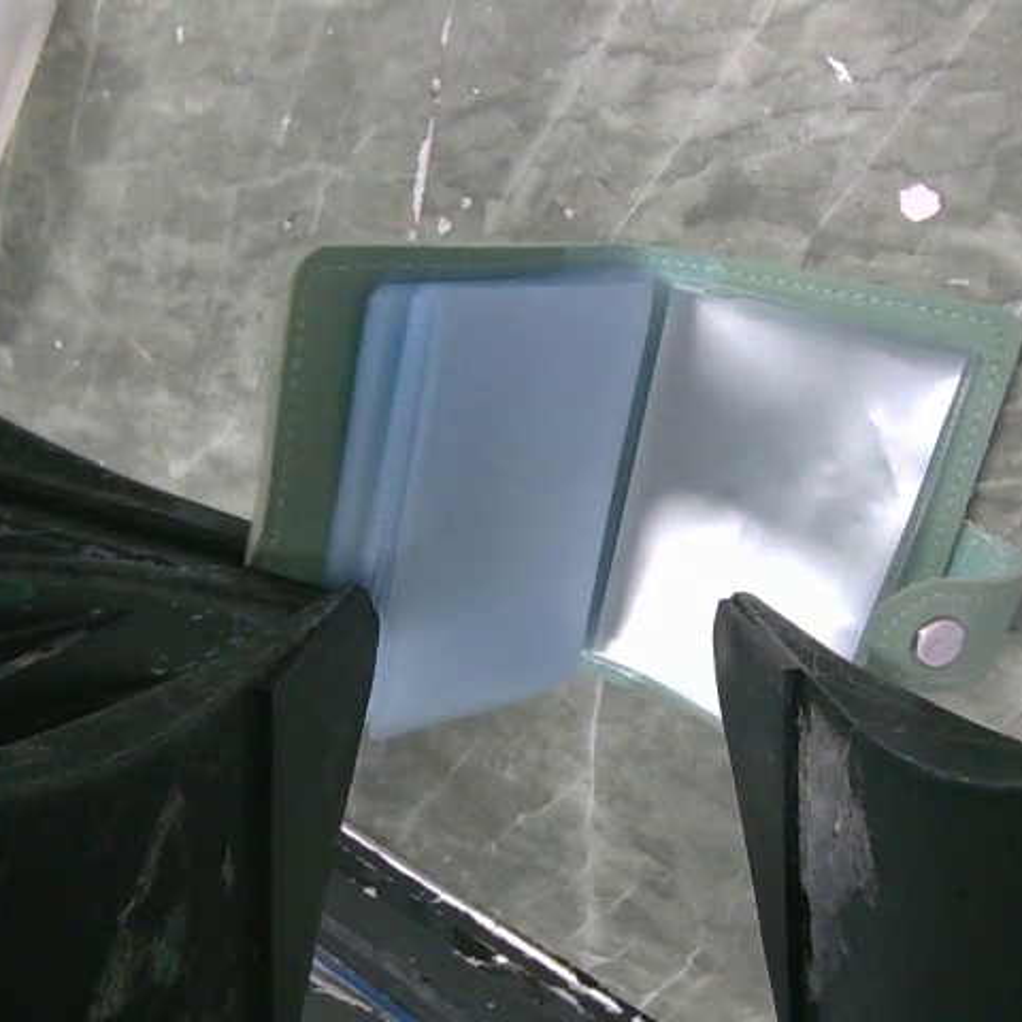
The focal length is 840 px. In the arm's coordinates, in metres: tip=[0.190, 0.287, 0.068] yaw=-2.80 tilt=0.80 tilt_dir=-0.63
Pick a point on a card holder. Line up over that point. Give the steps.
Card holder: pixel (552, 448)
Where the gripper would land: (676, 529)
Error right in the picture ≈ -0.008 m
Error up in the picture ≈ 0.024 m
Picture right, in the arm's axes = (cos(yaw), sin(yaw)) = (cos(-2.80), sin(-2.80)) = (-0.942, -0.335)
Picture up, in the arm's axes = (-sin(yaw), cos(yaw)) = (0.335, -0.942)
Move = error right · picture right + error up · picture up = -0.008 · (-0.942, -0.335) + 0.024 · (0.335, -0.942) = (0.016, -0.020) m
Goal = tip + move = (0.190, 0.287) + (0.016, -0.020) = (0.206, 0.267) m
Distance to move = √(0.016² + (-0.020)²) = 0.026 m
Lined up already (within 0.02 m)? 0.026 ≥ 0.02, so no
